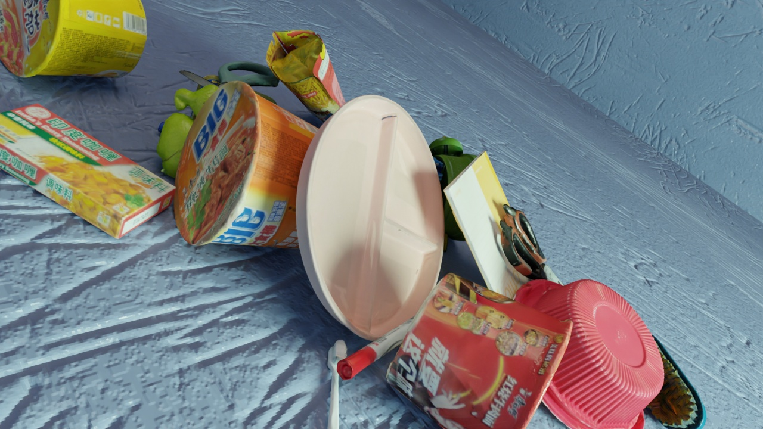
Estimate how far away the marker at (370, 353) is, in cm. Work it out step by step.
Edge pixels: (336, 367), (412, 322)
True size across the view ≈ 7.8 cm
Size in the image = √((412 - 336)² + (367 - 322)²) = 88 px
Focal length ≈ 550 px
Depth = focal length × true size / size in the image = 550 × 7.8 / 88 = 48.8 cm
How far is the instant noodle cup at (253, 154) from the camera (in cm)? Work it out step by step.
Edge pixels: (242, 82), (242, 244)
True size across the view ≈ 15.3 cm
Size in the image = 244 - 82 = 162 px
Depth = focal length × true size / size in the image = 550 × 15.3 / 162 = 51.9 cm
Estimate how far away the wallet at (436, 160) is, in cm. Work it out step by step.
Edge pixels: (329, 116), (443, 176)
True size across the view ≈ 16.0 cm
Size in the image = √((443 - 329)² + (176 - 116)²) = 129 px
Depth = focal length × true size / size in the image = 550 × 16.0 / 129 = 68.2 cm
